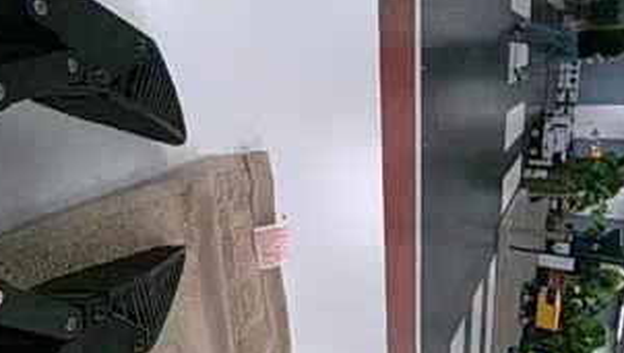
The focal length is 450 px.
> Compare the depth of the point at <463, 252> and the point at <552, 323>. Which is farther? Use a full sentence.
As for the point at <463, 252> and the point at <552, 323>, the farther away is the point at <552, 323>.
> Compare the depth of the point at <406, 263> and the point at <375, 48>. Which is farther? Use a full sentence.
As for the point at <406, 263> and the point at <375, 48>, the farther away is the point at <406, 263>.
> Compare the depth of the point at <492, 285> and the point at <125, 153>. Which is farther? Use a full sentence.
As for the point at <492, 285> and the point at <125, 153>, the farther away is the point at <492, 285>.
> need distance the point at <375, 48> to the point at <552, 323>
Give it in meters. A rough figure will do. Use a full sentence.
The estimated distance from the point at <552, 323> to the point at <375, 48> is 9.6 m.
> need distance the point at <9, 139> to the point at <463, 252>
Give it in meters. A rough figure will do. Use a full sentence.
The segment joining the point at <9, 139> and the point at <463, 252> has a length of 4.6 m.
